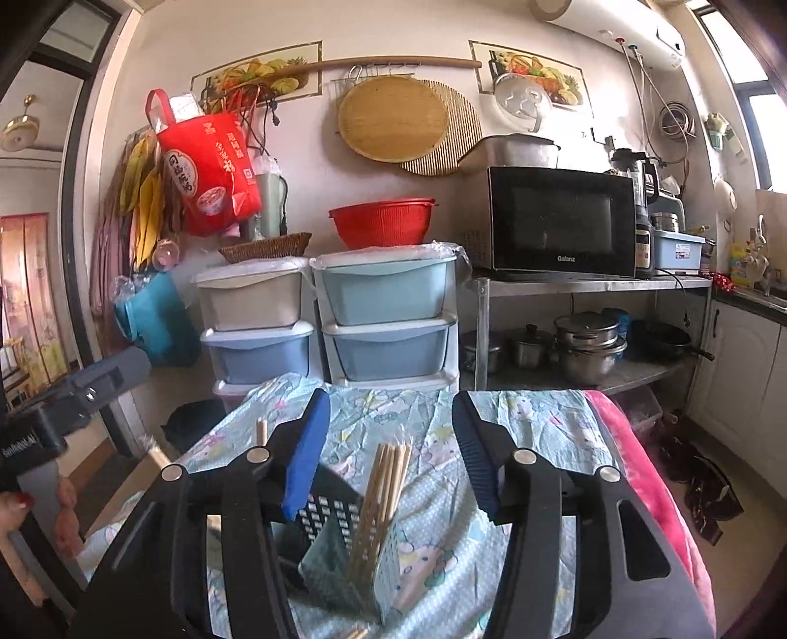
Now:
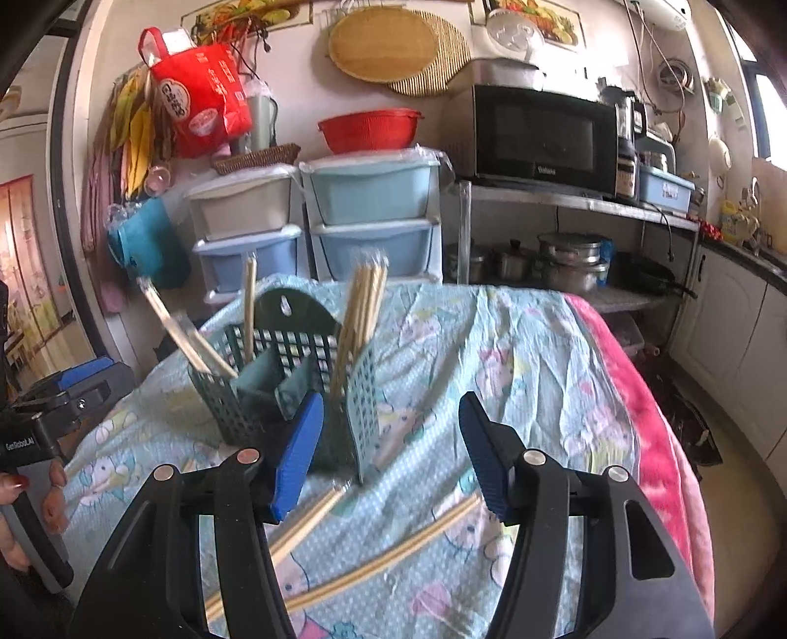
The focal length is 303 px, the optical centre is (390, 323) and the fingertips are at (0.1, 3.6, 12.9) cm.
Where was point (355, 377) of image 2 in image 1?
[379, 547]
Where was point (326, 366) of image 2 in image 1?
[348, 529]
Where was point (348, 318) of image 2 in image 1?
[371, 490]
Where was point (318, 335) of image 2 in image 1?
[339, 501]
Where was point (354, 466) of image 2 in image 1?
[376, 613]
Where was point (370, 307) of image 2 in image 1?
[395, 485]
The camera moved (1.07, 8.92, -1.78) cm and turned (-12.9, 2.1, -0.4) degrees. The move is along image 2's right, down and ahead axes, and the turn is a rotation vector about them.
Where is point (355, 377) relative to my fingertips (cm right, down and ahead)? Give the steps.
Match in image 1: (379, 547)
Lens distortion: too large to triangulate
Depth by eye: about 22.0 cm
Right of the camera = (x - centre x) * depth / focal length = (355 - 390) * 22.0 / 303 = -2.5 cm
Down from the camera = (y - centre y) * depth / focal length = (377 - 323) * 22.0 / 303 = 3.9 cm
Offset = (right, down, depth) - fingertips = (-2.5, 3.9, 22.0) - (0.1, 3.6, 12.9) = (-2.6, 0.3, 9.1) cm
Between the fingers? no
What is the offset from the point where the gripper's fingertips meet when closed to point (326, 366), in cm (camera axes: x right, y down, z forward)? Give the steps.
Match in image 1: (348, 529)
Lens distortion: too large to triangulate
Depth by eye: about 28.9 cm
Right of the camera: about -6.3 cm
Down from the camera: about 4.2 cm
Offset = (right, down, depth) - fingertips = (-6.3, 4.2, 28.9) - (0.1, 3.6, 12.9) = (-6.4, 0.6, 16.0) cm
Between the fingers? no
